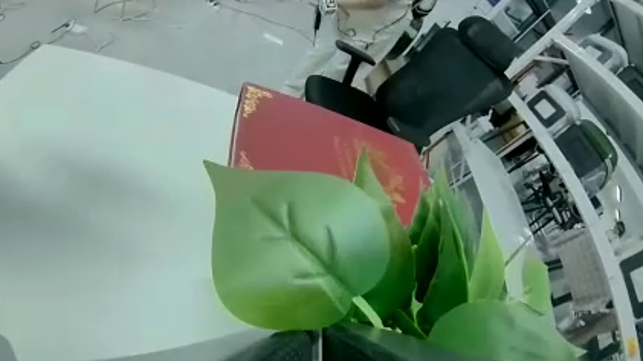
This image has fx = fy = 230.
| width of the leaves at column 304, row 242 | 3.1 in |
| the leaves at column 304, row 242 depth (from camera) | 3.6 in |
